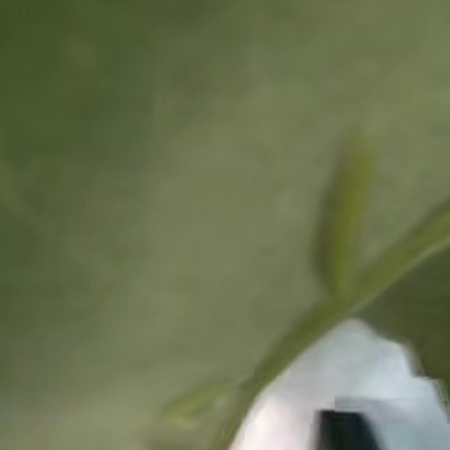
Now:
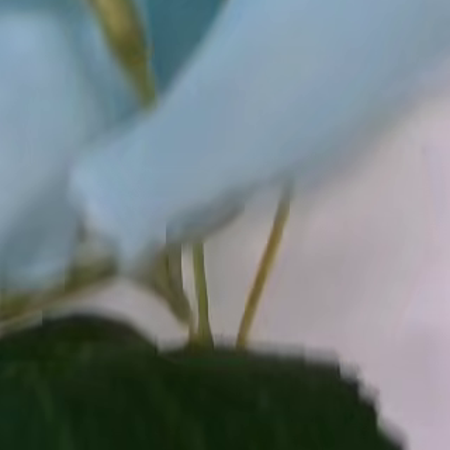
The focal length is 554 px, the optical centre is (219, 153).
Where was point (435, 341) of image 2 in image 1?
out of view
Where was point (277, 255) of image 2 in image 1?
out of view
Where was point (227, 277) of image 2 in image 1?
out of view
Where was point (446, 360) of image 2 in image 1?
out of view
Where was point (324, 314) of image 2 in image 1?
out of view
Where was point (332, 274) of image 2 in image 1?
out of view
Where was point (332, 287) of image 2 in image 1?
out of view
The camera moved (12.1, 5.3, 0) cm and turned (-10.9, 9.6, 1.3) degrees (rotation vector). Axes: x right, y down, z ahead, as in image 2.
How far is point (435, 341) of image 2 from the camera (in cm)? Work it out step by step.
Match in image 1: out of view, so can't triangulate
Depth by eye: about 17.8 cm
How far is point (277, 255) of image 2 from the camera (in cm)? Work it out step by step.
Match in image 1: out of view, so can't triangulate
Depth by eye: about 16.0 cm
